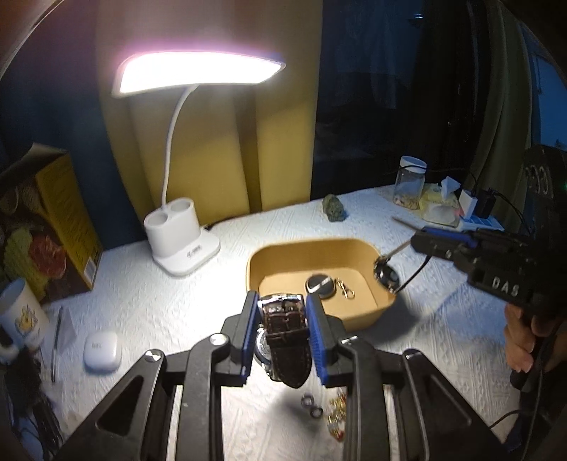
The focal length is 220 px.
Question: The spot at pixel x=298, y=151 closer than the spot at pixel x=304, y=93?
A: Yes
B: No
Answer: B: No

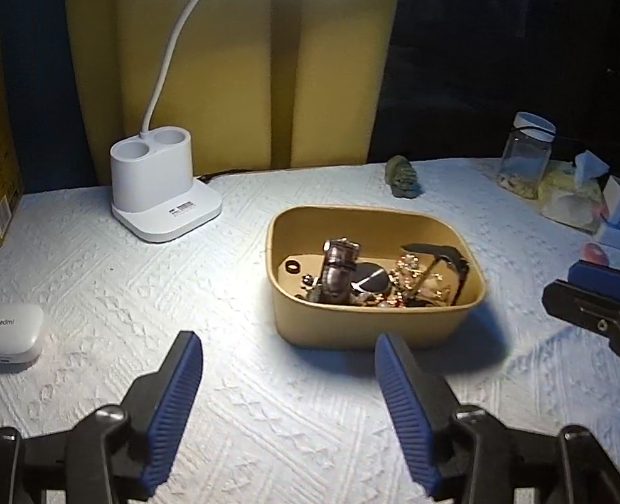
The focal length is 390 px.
Question: The spot at pixel x=300, y=124 closer than the spot at pixel x=221, y=220?
A: No
B: Yes
Answer: A: No

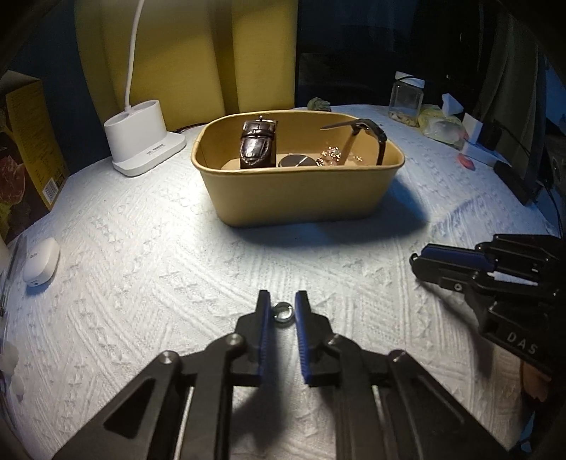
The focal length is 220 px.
Question: The spot at pixel x=375, y=75 closer than the spot at pixel x=273, y=326?
A: No
B: Yes
Answer: A: No

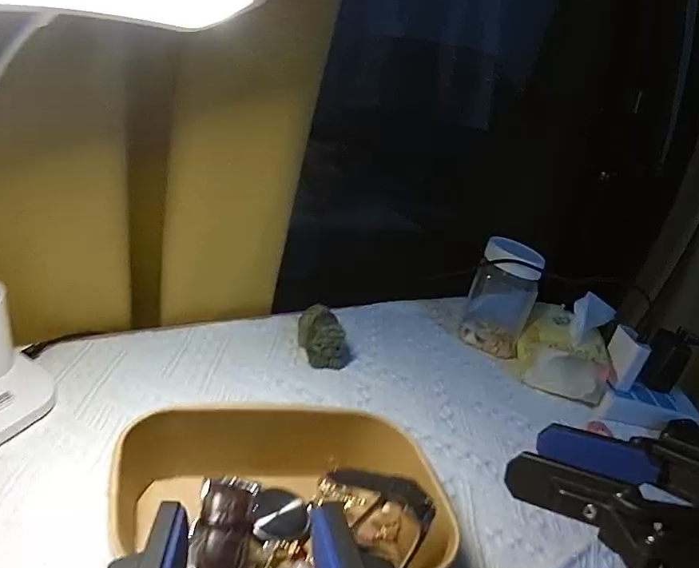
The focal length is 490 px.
Question: The spot at pixel x=80, y=468 closer than the spot at pixel x=89, y=204?
A: No
B: Yes
Answer: B: Yes

